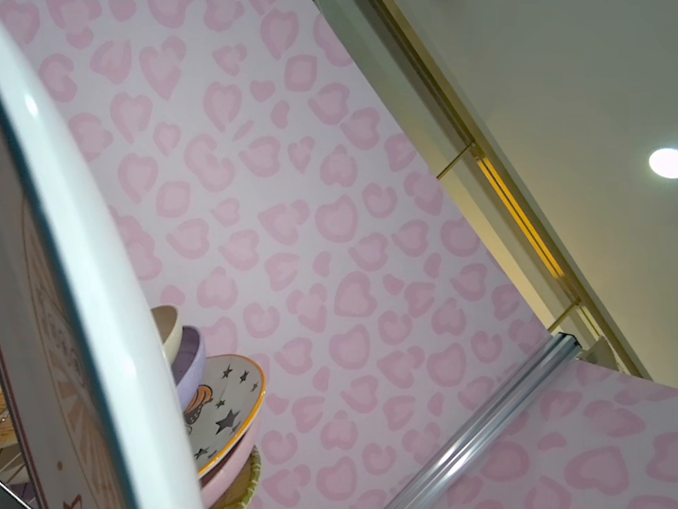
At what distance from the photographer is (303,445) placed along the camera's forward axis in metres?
0.744

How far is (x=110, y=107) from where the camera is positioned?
0.624 metres

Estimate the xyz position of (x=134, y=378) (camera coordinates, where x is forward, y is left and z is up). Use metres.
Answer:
(0.056, 0.027, -0.016)

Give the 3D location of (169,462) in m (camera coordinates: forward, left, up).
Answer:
(0.057, 0.023, -0.027)

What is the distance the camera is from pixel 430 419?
835 mm

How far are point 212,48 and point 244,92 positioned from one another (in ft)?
0.242

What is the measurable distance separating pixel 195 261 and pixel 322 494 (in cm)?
41.6

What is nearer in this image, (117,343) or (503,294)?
(117,343)

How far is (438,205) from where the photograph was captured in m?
0.846

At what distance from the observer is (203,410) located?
390 millimetres

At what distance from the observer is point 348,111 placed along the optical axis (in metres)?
0.783

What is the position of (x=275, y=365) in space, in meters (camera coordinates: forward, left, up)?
(0.728, 0.103, -0.166)

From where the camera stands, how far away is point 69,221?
5.7 cm

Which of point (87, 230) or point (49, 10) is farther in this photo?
point (49, 10)

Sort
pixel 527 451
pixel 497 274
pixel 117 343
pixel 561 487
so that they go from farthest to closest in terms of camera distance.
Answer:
pixel 497 274, pixel 527 451, pixel 561 487, pixel 117 343

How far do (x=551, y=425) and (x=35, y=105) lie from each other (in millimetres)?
878

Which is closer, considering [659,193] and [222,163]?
[222,163]

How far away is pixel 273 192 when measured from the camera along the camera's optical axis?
731 millimetres

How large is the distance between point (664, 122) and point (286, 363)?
1.725m

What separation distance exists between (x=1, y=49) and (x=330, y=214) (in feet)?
2.321

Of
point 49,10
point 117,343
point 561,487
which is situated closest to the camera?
point 117,343

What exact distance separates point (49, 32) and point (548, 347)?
2.990 ft

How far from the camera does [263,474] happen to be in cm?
71.6
